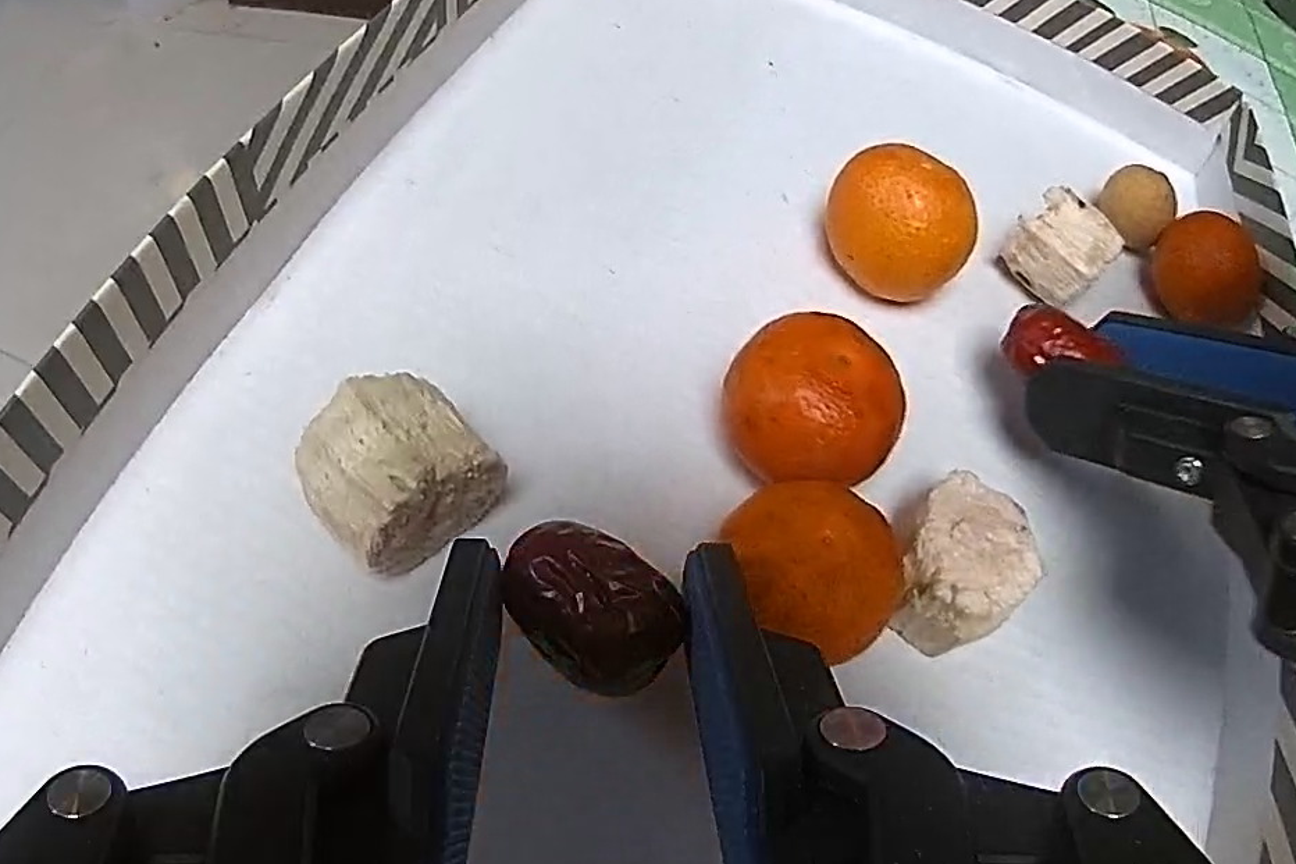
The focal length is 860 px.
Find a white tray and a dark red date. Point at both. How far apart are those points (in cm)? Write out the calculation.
White tray: pixel (669, 84), depth ≈ 21.9 cm
Dark red date: pixel (594, 624), depth ≈ 11.1 cm
Offset across the image ≈ 11.2 cm
Depth offset = 21.9 - 11.1 = 10.8 cm
Straight-line distance = √(offset across the image² + depth offset²) = √(11.2² + 10.8²) = 15.6 cm
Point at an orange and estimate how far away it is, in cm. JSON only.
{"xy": [808, 566], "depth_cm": 12.2}
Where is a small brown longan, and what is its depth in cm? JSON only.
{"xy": [1139, 205], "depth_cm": 19.2}
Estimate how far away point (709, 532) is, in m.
0.15
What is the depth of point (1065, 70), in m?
0.23
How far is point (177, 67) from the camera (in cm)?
144.1
